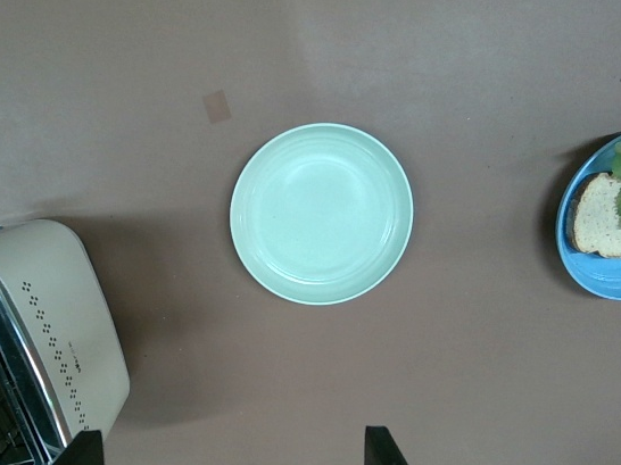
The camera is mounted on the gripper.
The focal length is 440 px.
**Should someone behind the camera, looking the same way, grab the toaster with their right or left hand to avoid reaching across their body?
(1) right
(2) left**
(2) left

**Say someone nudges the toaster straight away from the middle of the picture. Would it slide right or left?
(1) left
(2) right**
(1) left

